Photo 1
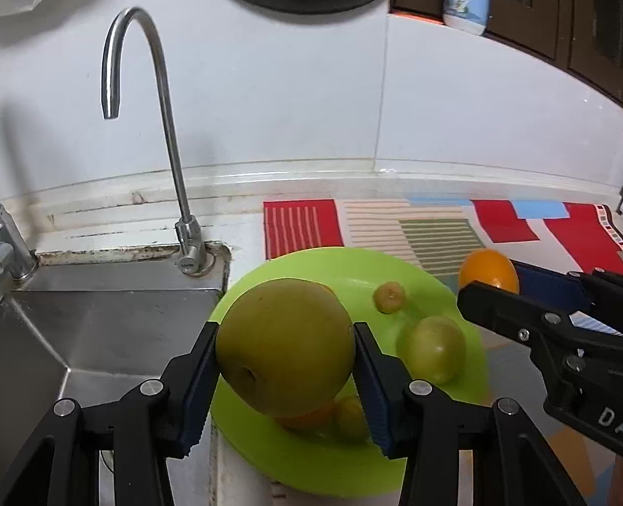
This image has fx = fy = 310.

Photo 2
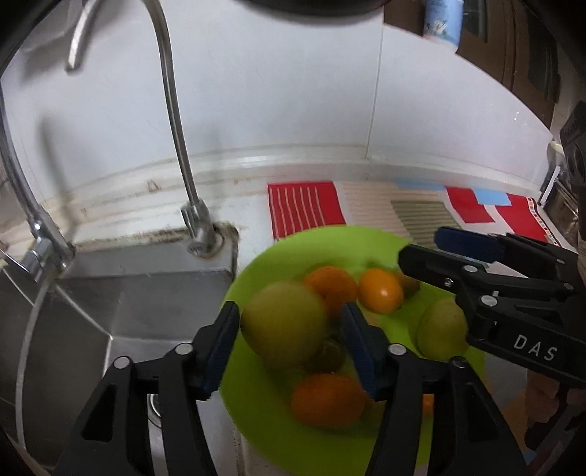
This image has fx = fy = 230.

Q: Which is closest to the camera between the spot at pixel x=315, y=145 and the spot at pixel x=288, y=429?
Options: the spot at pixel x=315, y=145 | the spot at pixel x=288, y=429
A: the spot at pixel x=288, y=429
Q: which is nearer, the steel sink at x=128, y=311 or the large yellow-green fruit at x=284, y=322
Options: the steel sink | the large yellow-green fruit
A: the large yellow-green fruit
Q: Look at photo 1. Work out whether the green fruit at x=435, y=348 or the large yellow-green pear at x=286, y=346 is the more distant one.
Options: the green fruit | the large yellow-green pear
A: the green fruit
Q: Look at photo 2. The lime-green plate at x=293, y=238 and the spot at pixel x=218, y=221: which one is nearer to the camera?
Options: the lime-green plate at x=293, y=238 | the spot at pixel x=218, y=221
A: the lime-green plate at x=293, y=238
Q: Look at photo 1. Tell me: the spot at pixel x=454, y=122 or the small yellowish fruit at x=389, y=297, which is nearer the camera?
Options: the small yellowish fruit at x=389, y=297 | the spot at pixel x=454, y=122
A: the small yellowish fruit at x=389, y=297
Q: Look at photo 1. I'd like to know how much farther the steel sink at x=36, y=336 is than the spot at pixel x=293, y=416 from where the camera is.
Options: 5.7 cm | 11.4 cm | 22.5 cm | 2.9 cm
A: 22.5 cm
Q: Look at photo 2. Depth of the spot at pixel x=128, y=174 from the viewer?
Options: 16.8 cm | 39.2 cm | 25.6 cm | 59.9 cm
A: 25.6 cm
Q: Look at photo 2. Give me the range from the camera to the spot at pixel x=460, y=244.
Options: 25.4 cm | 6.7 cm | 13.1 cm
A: 13.1 cm
